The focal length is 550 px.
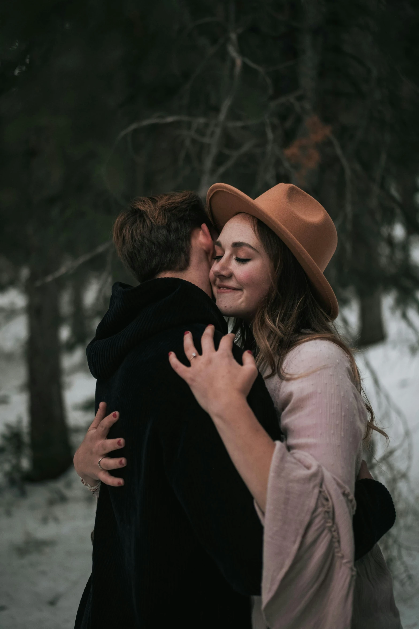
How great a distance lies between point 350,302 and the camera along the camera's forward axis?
5492mm

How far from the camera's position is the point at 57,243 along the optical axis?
393 centimetres

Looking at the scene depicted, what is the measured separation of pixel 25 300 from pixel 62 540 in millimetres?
2540

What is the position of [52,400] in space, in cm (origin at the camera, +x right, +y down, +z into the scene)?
(-153, 84, 536)

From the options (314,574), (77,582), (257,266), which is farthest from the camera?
(77,582)

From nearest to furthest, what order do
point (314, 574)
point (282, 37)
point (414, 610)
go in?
1. point (314, 574)
2. point (282, 37)
3. point (414, 610)

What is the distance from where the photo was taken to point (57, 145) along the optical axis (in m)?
3.35

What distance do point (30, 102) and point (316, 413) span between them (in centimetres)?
256

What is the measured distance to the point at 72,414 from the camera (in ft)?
25.0

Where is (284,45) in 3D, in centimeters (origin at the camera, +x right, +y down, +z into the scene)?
(41, -145, 295)

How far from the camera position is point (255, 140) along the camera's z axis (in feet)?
9.84

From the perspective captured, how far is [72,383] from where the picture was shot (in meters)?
8.12

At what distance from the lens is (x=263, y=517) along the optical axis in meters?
1.20

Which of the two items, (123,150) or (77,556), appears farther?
(77,556)

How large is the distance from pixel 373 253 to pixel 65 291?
11.6ft

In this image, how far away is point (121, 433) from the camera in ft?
4.82

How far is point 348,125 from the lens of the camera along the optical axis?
327 cm

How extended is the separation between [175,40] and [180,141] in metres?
0.95

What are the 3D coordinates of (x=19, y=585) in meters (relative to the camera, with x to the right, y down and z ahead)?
(-1.40, 2.00, 4.05)

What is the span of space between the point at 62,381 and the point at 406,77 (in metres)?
4.08

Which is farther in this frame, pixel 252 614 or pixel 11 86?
pixel 11 86

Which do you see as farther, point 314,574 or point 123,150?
point 123,150

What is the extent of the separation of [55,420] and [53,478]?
57cm
